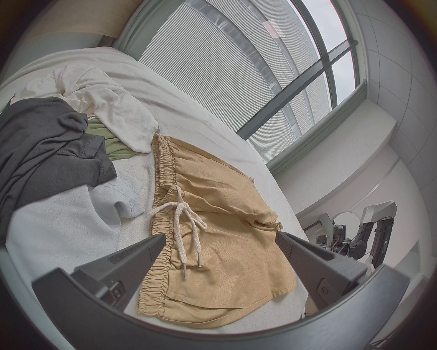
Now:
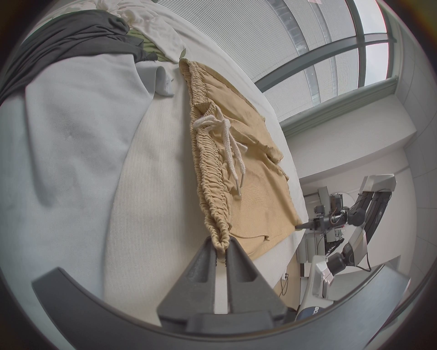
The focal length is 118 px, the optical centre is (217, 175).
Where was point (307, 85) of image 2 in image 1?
[286, 122]
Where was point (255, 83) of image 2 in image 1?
[239, 131]
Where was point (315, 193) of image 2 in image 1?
[316, 222]
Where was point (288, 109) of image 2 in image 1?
[273, 149]
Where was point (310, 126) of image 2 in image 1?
[297, 159]
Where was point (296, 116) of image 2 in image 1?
[282, 153]
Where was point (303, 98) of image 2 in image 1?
[285, 136]
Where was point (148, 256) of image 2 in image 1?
out of view
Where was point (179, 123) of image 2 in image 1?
hidden
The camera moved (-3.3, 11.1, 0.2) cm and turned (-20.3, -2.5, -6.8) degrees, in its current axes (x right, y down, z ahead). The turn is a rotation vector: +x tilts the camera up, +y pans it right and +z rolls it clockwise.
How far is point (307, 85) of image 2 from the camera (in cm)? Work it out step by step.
Same point in image 1: (286, 122)
Lens distortion: too large to triangulate
Estimated depth ~ 101.2 cm
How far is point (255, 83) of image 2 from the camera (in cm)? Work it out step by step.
Same point in image 1: (239, 131)
Lens distortion: too large to triangulate
Estimated depth ~ 114.6 cm
